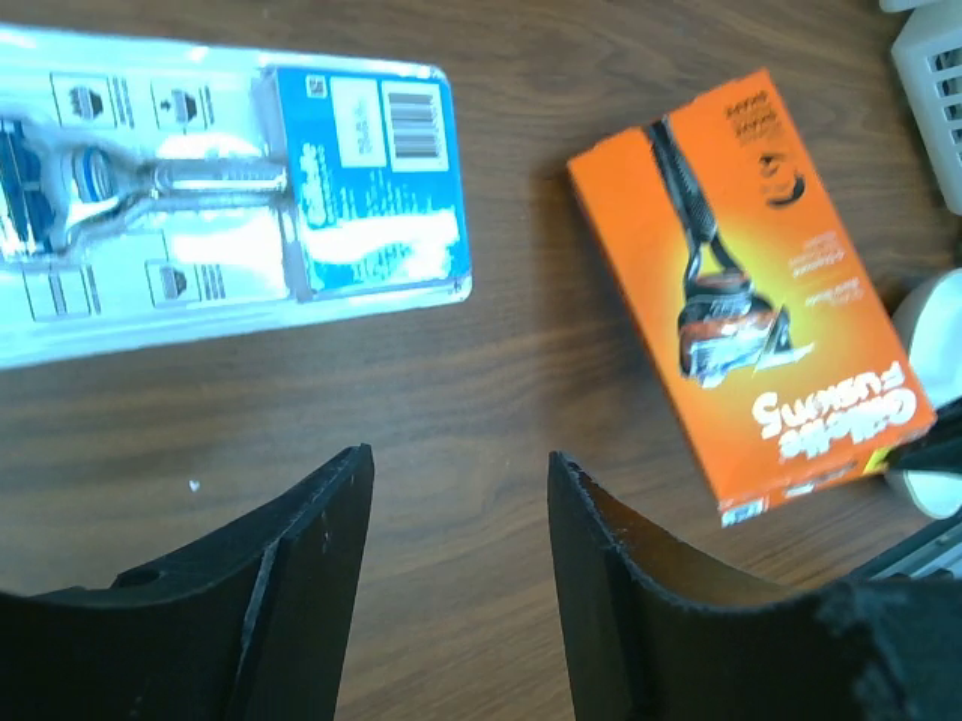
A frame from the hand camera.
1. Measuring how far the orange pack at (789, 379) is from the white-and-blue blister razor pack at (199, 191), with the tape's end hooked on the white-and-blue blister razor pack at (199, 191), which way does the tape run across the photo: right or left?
Right.
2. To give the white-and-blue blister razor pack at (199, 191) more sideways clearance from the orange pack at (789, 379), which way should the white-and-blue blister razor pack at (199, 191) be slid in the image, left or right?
Left.
